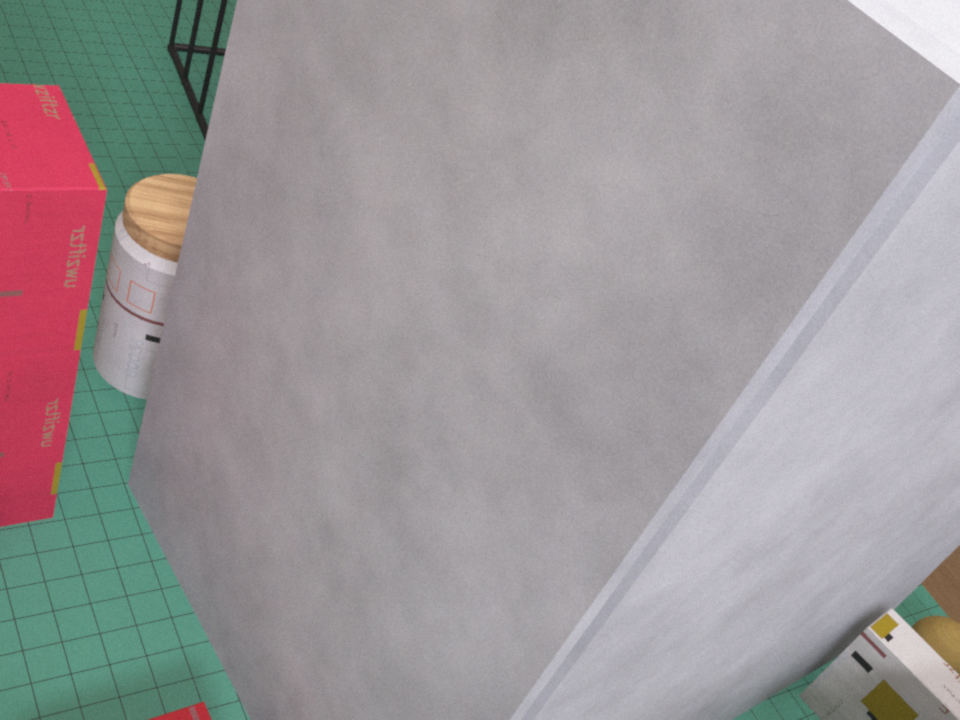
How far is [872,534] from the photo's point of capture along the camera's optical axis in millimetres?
461

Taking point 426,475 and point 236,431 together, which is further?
point 236,431

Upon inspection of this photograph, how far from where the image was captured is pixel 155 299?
0.581 metres

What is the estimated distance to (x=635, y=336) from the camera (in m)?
0.285

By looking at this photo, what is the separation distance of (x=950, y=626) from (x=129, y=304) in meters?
0.525

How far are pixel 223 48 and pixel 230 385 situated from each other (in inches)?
21.97

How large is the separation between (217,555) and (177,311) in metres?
0.115

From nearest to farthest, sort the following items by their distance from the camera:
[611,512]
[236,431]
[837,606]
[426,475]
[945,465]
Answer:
1. [611,512]
2. [426,475]
3. [945,465]
4. [236,431]
5. [837,606]

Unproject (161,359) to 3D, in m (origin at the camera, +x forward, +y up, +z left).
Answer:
(0.526, 0.000, 0.153)

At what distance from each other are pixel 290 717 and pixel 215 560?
82 millimetres

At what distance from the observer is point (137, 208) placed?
56.8 centimetres

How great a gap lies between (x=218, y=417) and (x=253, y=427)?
0.032 m

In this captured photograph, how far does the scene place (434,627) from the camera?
0.382 metres

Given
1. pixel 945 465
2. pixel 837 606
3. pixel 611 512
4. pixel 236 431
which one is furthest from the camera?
pixel 837 606

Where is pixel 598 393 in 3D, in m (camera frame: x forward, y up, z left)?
(0.299, -0.009, -0.032)

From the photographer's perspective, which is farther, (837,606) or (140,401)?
(140,401)

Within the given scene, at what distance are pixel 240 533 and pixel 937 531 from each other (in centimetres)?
34.3

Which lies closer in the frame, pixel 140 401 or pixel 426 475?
pixel 426 475

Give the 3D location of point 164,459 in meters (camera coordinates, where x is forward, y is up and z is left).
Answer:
(0.544, -0.049, 0.156)

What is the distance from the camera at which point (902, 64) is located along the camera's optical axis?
0.217 meters

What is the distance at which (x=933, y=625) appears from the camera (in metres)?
0.682

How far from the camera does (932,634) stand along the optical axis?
2.224 feet

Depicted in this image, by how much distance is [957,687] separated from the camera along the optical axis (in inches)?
23.28
